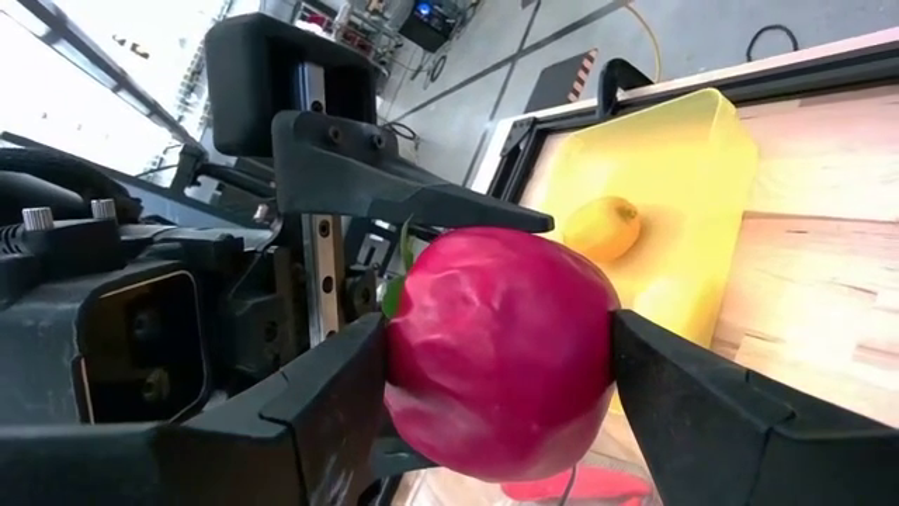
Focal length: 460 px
The lemon at x=601, y=225 left of the gripper? (Y/N) Answer: N
Still short of the lemon at x=601, y=225 after the jaws advance 20 cm straight ahead? (Y/N) Answer: Y
